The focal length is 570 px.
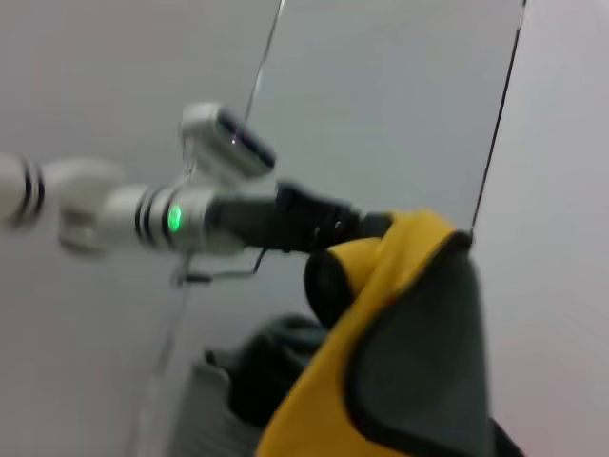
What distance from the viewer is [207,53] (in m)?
0.833

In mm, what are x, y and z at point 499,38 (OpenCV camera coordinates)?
(309, -315, 956)

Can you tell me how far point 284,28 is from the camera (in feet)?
2.845

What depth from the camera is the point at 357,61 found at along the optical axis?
895 millimetres

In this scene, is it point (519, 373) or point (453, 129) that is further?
point (453, 129)

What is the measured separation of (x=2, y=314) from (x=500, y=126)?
0.765m

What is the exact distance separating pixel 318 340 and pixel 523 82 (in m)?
0.536

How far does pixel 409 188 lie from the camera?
912 millimetres

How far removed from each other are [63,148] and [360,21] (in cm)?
47.3

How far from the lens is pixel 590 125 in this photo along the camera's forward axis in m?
0.758

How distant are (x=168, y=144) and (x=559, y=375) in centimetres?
58.5

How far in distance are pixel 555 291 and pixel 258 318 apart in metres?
0.398

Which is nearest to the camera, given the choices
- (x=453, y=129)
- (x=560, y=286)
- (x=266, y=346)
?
(x=266, y=346)

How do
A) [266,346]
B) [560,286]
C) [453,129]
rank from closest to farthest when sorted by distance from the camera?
[266,346]
[560,286]
[453,129]

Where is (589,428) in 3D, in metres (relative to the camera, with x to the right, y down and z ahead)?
(0.303, 0.216, 0.633)

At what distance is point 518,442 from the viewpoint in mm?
715

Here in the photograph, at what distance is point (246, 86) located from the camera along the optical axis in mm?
854

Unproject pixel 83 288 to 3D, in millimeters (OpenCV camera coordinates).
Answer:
(-293, 76, 747)

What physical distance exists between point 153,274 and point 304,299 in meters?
0.215

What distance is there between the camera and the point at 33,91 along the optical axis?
0.748 meters

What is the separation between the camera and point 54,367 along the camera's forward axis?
730 mm

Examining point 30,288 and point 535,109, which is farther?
point 535,109
